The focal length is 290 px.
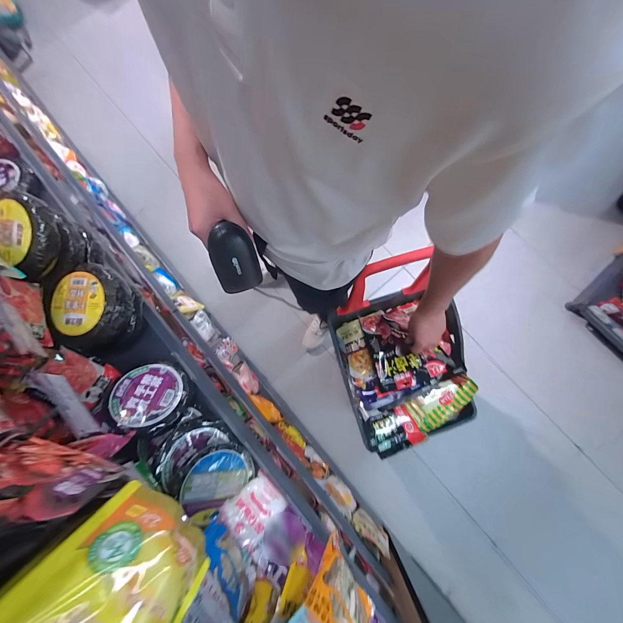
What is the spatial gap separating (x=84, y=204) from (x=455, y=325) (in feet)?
4.866

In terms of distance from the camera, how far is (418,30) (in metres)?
0.143

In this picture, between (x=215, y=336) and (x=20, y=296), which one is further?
(x=215, y=336)

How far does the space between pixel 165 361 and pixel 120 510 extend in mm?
557

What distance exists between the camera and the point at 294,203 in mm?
333

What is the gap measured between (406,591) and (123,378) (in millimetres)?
1056

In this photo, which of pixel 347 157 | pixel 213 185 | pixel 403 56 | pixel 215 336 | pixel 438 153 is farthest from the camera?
pixel 215 336

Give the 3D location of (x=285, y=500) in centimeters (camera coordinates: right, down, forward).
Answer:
(-6.6, 48.8, 74.4)

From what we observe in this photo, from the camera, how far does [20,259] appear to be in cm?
68.2

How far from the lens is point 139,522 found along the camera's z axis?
11.44 inches

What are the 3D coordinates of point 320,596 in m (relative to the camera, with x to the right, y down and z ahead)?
(0.014, 0.431, 0.435)

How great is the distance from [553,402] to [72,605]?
6.114 feet

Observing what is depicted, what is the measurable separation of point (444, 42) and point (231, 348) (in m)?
1.206

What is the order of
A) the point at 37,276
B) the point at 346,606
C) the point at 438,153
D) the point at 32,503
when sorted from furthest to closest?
the point at 37,276 > the point at 346,606 > the point at 32,503 > the point at 438,153

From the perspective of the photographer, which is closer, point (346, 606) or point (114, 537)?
point (114, 537)

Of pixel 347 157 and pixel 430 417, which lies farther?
pixel 430 417

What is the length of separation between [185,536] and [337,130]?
418 mm

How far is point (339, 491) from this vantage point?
1202 mm

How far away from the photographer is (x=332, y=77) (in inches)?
7.11

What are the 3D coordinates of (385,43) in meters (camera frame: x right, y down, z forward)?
(0.039, -0.144, 0.154)

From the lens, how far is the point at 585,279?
157.6 cm

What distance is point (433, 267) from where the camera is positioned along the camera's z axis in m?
0.518

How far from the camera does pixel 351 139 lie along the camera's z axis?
0.215 meters
